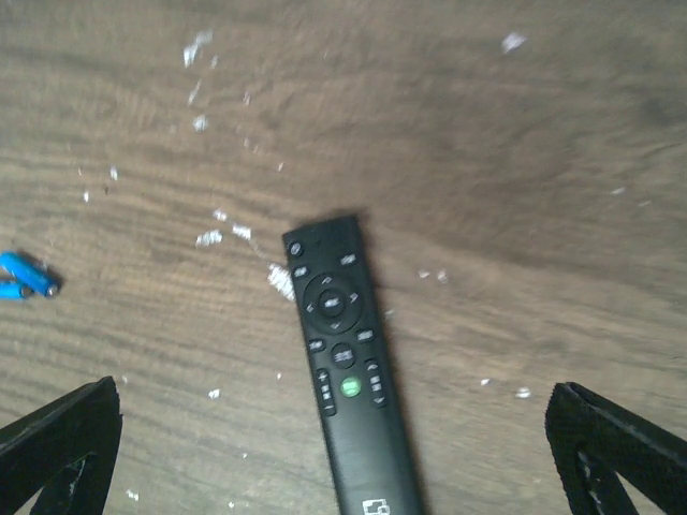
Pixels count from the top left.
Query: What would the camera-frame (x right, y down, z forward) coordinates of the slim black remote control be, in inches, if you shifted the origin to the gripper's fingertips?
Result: (0.5, 2.3, 3.8)
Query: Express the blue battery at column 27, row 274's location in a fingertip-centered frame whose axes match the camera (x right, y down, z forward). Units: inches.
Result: (-7.6, -1.0, 6.1)
